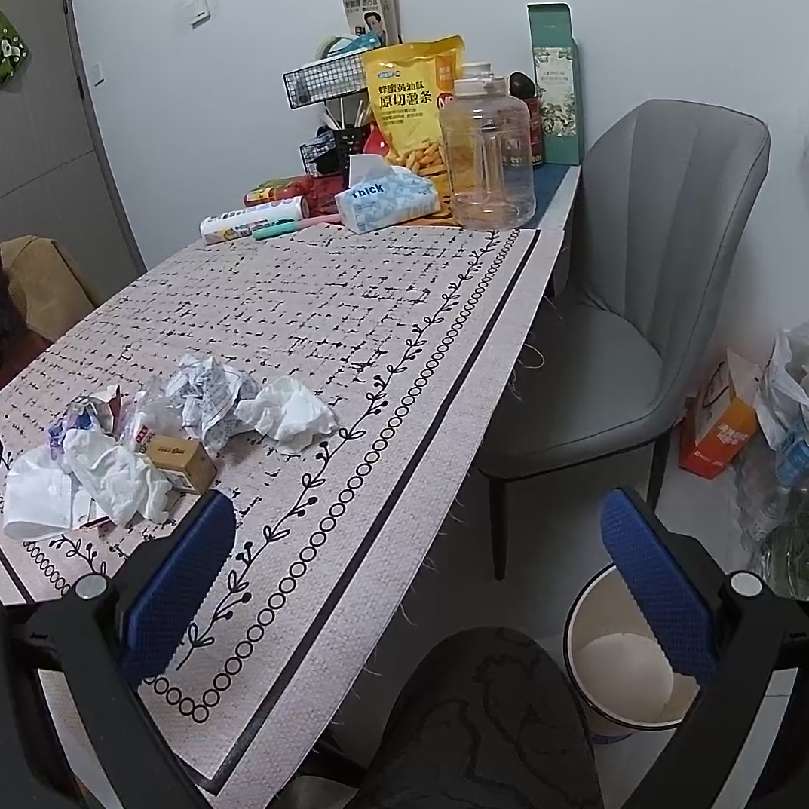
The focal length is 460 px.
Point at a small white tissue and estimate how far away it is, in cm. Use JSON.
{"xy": [288, 413], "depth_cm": 32.0}
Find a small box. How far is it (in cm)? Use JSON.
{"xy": [183, 461], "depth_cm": 28.2}
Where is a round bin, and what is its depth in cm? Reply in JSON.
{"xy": [614, 672], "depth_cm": 55.4}
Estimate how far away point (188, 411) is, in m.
0.302
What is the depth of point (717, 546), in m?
0.861
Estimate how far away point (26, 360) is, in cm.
71.8
